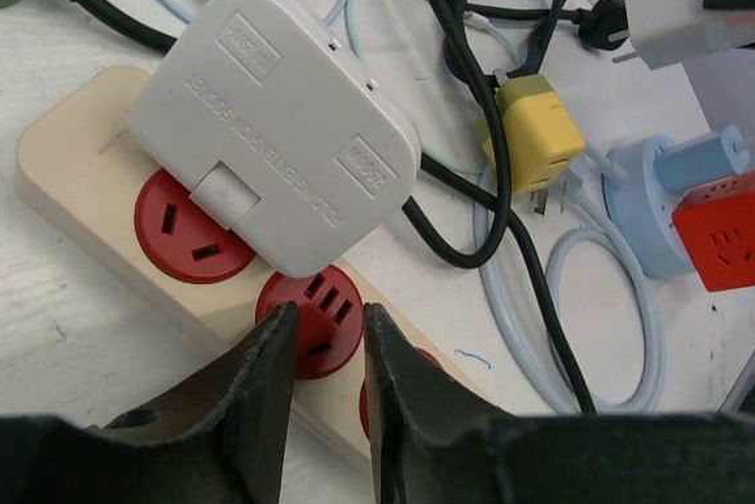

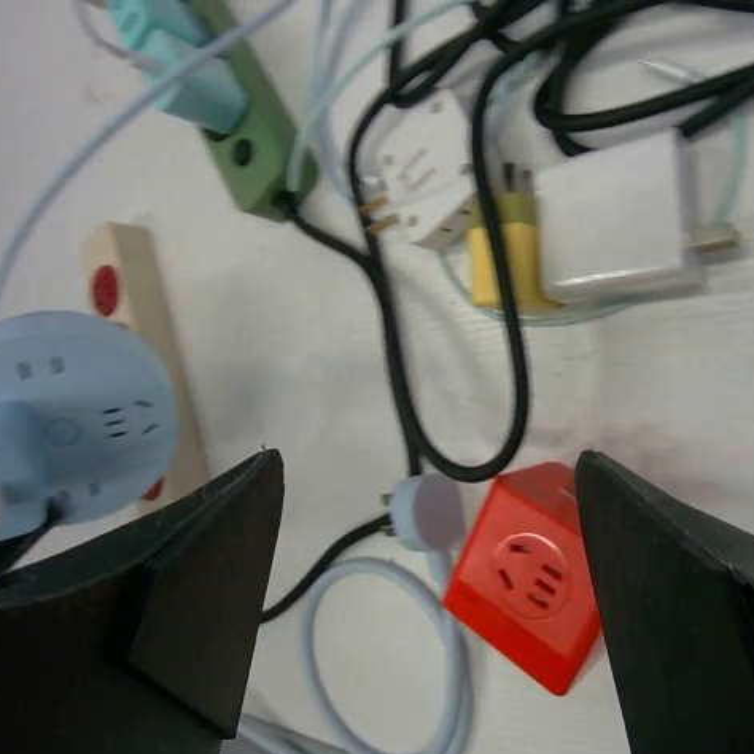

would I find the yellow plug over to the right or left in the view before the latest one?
right
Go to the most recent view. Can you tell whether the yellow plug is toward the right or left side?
right
